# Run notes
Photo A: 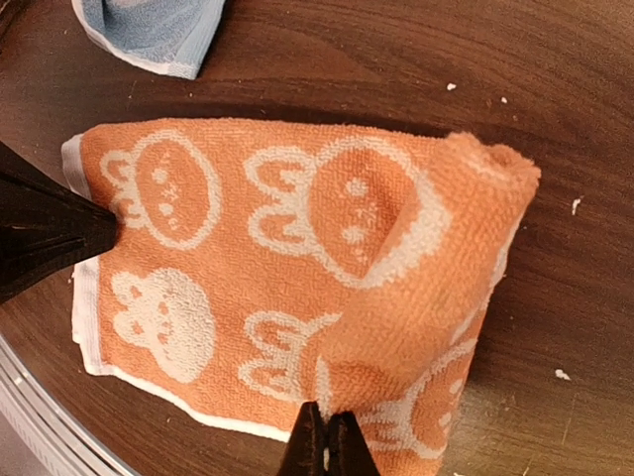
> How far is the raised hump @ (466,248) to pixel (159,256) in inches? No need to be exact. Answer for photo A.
5 in.
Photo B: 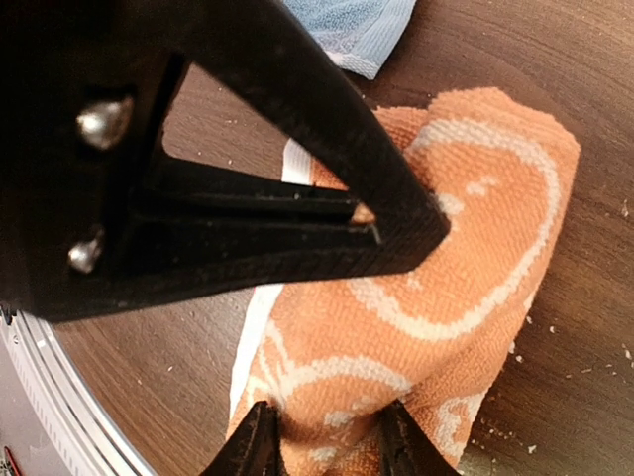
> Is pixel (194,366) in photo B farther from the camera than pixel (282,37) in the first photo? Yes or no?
Yes.
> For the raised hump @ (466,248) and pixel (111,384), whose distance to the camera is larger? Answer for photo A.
Pixel (111,384).
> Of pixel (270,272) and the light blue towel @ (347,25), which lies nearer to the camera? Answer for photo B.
Pixel (270,272).
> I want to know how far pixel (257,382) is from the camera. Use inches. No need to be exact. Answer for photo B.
3 in.
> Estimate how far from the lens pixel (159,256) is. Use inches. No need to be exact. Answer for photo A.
5 in.
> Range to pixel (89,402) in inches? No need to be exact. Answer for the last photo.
8 in.
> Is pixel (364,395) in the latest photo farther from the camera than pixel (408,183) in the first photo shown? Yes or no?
No.
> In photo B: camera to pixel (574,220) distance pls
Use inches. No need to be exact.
4 in.
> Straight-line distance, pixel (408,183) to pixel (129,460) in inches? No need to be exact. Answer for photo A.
10 in.
